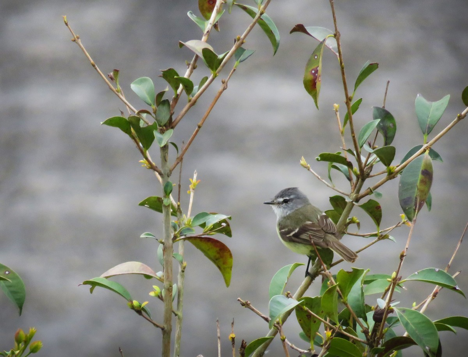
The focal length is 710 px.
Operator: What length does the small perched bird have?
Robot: Roughly 4.4 inches
